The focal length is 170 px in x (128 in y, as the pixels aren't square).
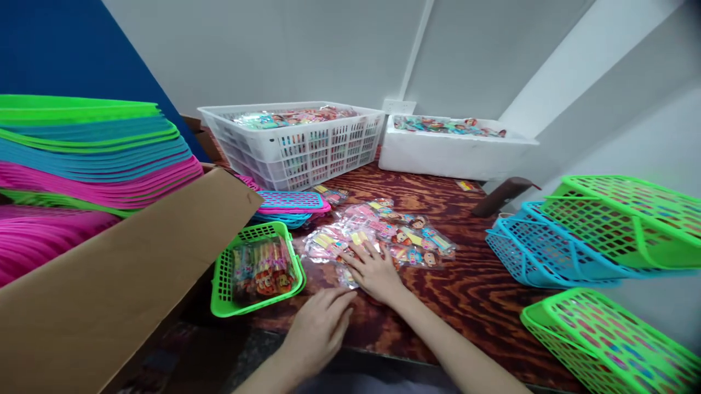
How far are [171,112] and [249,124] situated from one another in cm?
18.0

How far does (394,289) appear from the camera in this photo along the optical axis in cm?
33.0

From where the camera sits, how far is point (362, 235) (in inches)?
18.39

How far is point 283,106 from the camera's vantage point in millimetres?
822

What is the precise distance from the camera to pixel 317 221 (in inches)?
21.44

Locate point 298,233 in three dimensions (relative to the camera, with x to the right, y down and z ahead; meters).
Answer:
(-0.138, 0.143, 0.503)

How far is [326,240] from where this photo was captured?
1.510ft

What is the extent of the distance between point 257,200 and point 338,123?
430 mm

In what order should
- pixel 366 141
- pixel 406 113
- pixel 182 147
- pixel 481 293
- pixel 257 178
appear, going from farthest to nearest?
1. pixel 406 113
2. pixel 366 141
3. pixel 257 178
4. pixel 481 293
5. pixel 182 147

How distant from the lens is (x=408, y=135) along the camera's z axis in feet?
2.21

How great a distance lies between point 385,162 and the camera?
31.90 inches

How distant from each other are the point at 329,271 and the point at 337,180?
481 millimetres

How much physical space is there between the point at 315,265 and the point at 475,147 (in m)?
0.79

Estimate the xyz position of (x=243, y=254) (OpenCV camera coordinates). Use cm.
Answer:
(-23.3, 17.6, 39.2)

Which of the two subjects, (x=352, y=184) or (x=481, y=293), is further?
(x=352, y=184)

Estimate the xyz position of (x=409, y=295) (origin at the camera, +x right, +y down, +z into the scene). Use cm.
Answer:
(12.0, 24.6, 31.8)

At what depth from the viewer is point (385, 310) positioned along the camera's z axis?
1.150 feet

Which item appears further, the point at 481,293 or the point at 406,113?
the point at 406,113

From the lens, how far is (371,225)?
482mm

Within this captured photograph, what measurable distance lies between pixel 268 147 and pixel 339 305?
482mm

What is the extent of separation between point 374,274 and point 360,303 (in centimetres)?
8.7

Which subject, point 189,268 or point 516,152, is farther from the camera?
point 516,152

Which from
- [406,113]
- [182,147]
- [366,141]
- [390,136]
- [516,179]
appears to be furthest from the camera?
[406,113]
